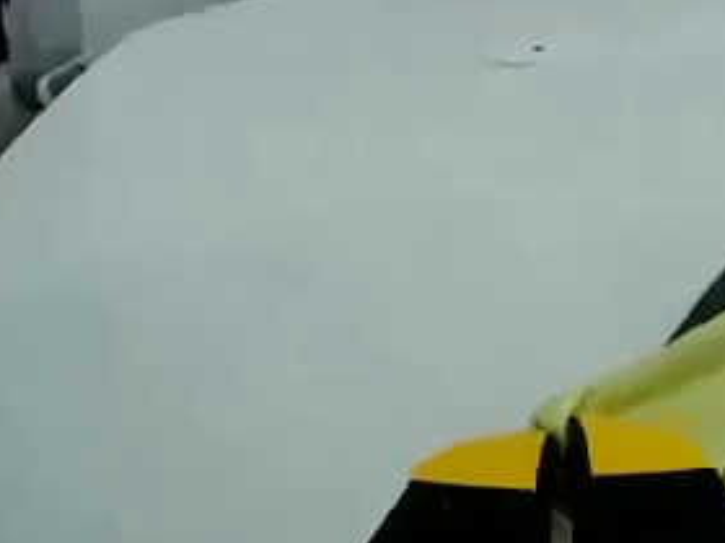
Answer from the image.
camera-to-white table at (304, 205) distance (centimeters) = 25.0
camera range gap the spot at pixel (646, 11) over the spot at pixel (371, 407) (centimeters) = 25.1
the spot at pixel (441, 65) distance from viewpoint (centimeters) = 36.1
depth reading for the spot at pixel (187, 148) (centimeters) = 33.8
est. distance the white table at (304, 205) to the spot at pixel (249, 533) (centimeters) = 15.4
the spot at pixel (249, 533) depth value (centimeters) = 13.0
